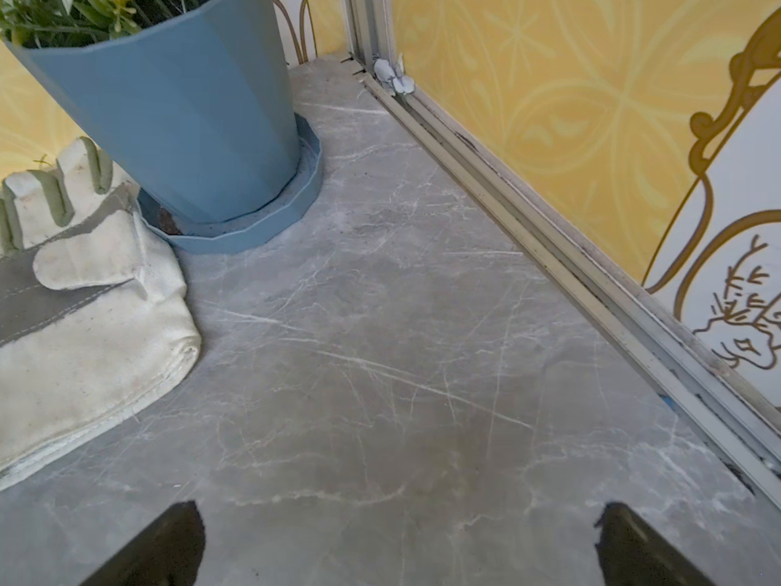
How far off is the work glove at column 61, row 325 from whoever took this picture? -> As far as I can tell, the work glove at column 61, row 325 is 0.261 meters from the camera.
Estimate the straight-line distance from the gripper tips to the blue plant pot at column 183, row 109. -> The blue plant pot at column 183, row 109 sits 0.214 meters from the gripper's fingertips.
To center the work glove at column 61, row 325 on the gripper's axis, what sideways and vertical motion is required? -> To line the gripper up with the work glove at column 61, row 325 in its own frame, it should move 0.210 meters left and 0.048 meters down.
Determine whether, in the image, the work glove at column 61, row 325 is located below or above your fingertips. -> The work glove at column 61, row 325 appears above the fingertips in the image.
